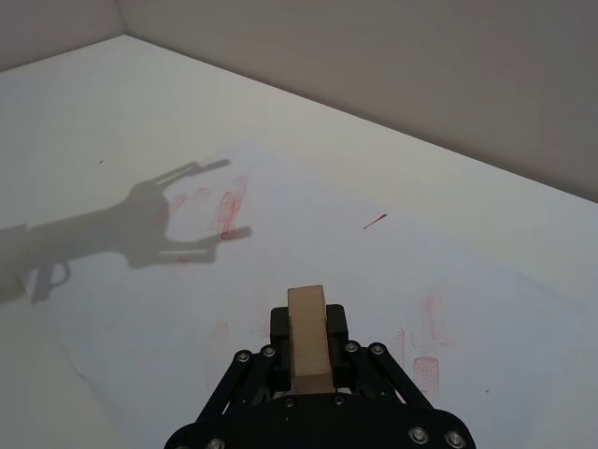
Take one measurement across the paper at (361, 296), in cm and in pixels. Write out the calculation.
Physical size ≈ 31.9 cm
Opposite edges: (44, 296), (558, 297)
Size in pixels = √((558 - 44)² + (297 - 296)²) = 514 px
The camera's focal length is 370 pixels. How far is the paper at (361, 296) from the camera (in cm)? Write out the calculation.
Depth = focal length × physical size / size in pixels = 370 × 31.9 / 514 = 23.0 cm
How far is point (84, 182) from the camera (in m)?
0.323
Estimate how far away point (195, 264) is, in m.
0.248
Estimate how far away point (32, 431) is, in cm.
18.1
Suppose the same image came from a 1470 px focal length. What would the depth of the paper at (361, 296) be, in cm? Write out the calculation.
Depth = focal length × physical size / size in pixels = 1470 × 31.9 / 514 = 91.2 cm
